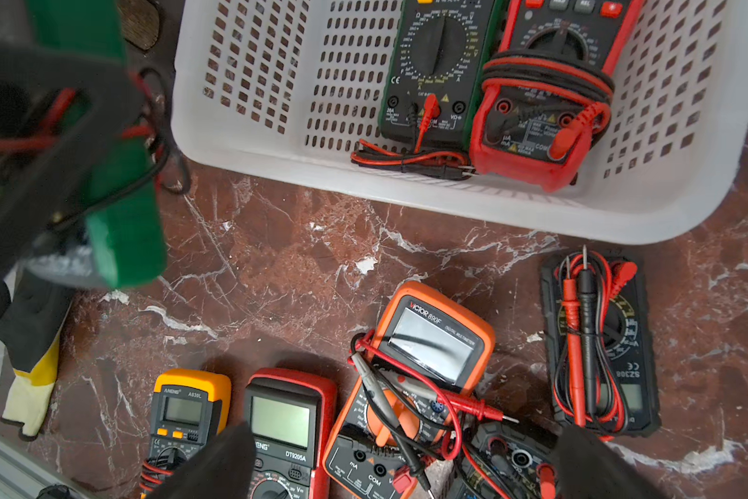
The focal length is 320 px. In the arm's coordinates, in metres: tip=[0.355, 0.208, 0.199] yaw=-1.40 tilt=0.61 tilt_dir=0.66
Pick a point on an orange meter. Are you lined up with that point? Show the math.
Orange meter: pixel (432, 343)
Where the gripper would land if lowered straight down: (466, 344)
Offset right in the image ~ -0.025 m
Offset up in the image ~ -0.001 m
Image right, in the arm's axes = (cos(yaw), sin(yaw)) = (cos(-1.40), sin(-1.40)) = (0.170, -0.985)
Image up, in the arm's axes = (-sin(yaw), cos(yaw)) = (0.985, 0.170)
Move = offset right * image right + offset up * image up = -0.025 * (0.170, -0.985) + (-0.001) * (0.985, 0.170) = (-0.005, 0.024) m
Goal = tip + move = (0.355, 0.208) + (-0.005, 0.024) = (0.350, 0.232) m
Distance to move = sqrt((-0.005)**2 + 0.024**2) = 0.025 m
Lined up (within 0.02 m)? 0.025 >= 0.02, so no
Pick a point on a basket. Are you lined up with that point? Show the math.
Basket: pixel (601, 220)
Where the gripper would land if lowered straight down: (466, 344)
Offset right in the image ~ 0.073 m
Offset up in the image ~ 0.071 m
Image right, in the arm's axes = (cos(yaw), sin(yaw)) = (cos(-1.40), sin(-1.40)) = (0.170, -0.985)
Image up, in the arm's axes = (-sin(yaw), cos(yaw)) = (0.985, 0.170)
Move = offset right * image right + offset up * image up = 0.073 * (0.170, -0.985) + 0.071 * (0.985, 0.170) = (0.082, -0.060) m
Goal = tip + move = (0.355, 0.208) + (0.082, -0.060) = (0.437, 0.148) m
Distance to move = sqrt(0.082**2 + (-0.060)**2) = 0.102 m
Lined up (within 0.02 m)? 0.102 >= 0.02, so no
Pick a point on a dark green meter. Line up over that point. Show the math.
Dark green meter: pixel (432, 55)
Where the gripper would land if lowered straight down: (466, 344)
Offset right in the image ~ -0.026 m
Offset up in the image ~ 0.207 m
Image right, in the arm's axes = (cos(yaw), sin(yaw)) = (cos(-1.40), sin(-1.40)) = (0.170, -0.985)
Image up, in the arm's axes = (-sin(yaw), cos(yaw)) = (0.985, 0.170)
Move = offset right * image right + offset up * image up = -0.026 * (0.170, -0.985) + 0.207 * (0.985, 0.170) = (0.199, 0.061) m
Goal = tip + move = (0.355, 0.208) + (0.199, 0.061) = (0.554, 0.269) m
Distance to move = sqrt(0.199**2 + 0.061**2) = 0.208 m
Lined up to begin with (within 0.02 m)? 0.208 >= 0.02, so no
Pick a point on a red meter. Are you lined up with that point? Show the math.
Red meter: pixel (551, 89)
Where the gripper would land if lowered straight down: (466, 344)
Offset right in the image ~ 0.055 m
Offset up in the image ~ 0.151 m
Image right, in the arm's axes = (cos(yaw), sin(yaw)) = (cos(-1.40), sin(-1.40)) = (0.170, -0.985)
Image up, in the arm's axes = (-sin(yaw), cos(yaw)) = (0.985, 0.170)
Move = offset right * image right + offset up * image up = 0.055 * (0.170, -0.985) + 0.151 * (0.985, 0.170) = (0.158, -0.029) m
Goal = tip + move = (0.355, 0.208) + (0.158, -0.029) = (0.513, 0.179) m
Distance to move = sqrt(0.158**2 + (-0.029)**2) = 0.161 m
Lined up (within 0.02 m)? 0.161 >= 0.02, so no
